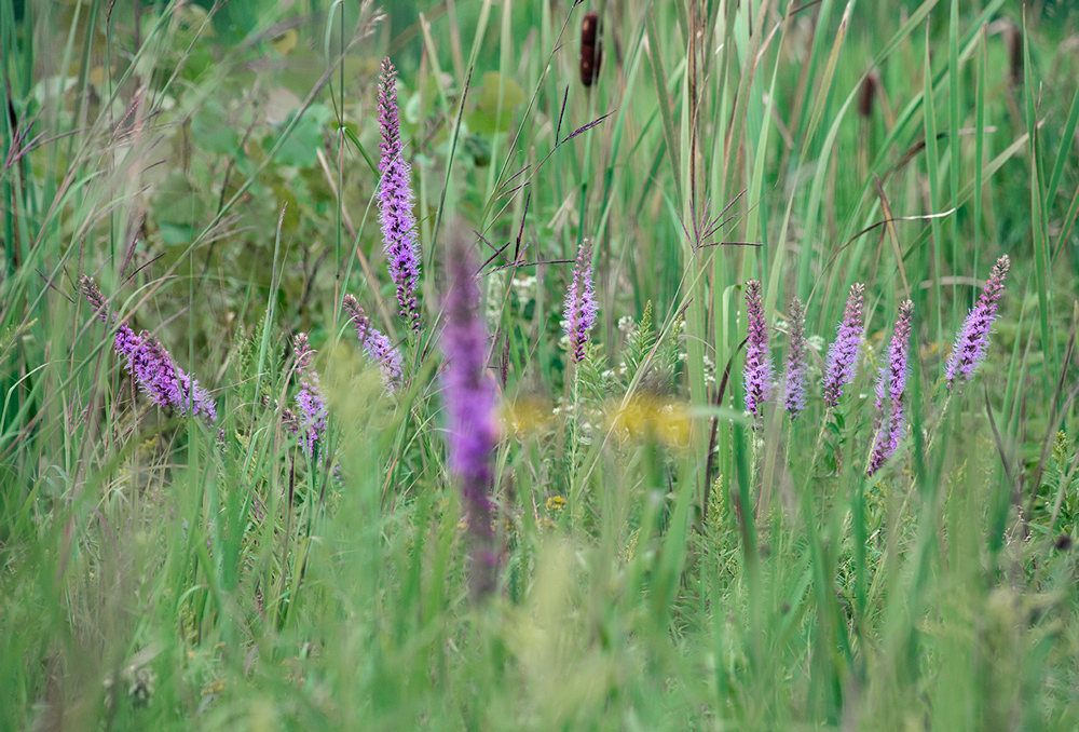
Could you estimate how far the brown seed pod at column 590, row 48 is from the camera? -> From the viewpoint of this photo, the brown seed pod at column 590, row 48 is 211.7 centimetres away.
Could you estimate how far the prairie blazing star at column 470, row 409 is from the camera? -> From the viewpoint of this photo, the prairie blazing star at column 470, row 409 is 119.3 centimetres away.
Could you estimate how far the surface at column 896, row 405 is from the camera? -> From the viewpoint of this photo, the surface at column 896, row 405 is 163.9 centimetres away.
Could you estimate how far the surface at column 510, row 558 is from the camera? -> From the viewpoint of this photo, the surface at column 510, row 558 is 133.4 centimetres away.
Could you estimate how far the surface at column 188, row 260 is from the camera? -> From the viewpoint of this photo, the surface at column 188, row 260 is 230.1 centimetres away.
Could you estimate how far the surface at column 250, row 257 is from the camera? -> From the viewpoint of this photo, the surface at column 250, row 257 is 237.2 centimetres away.
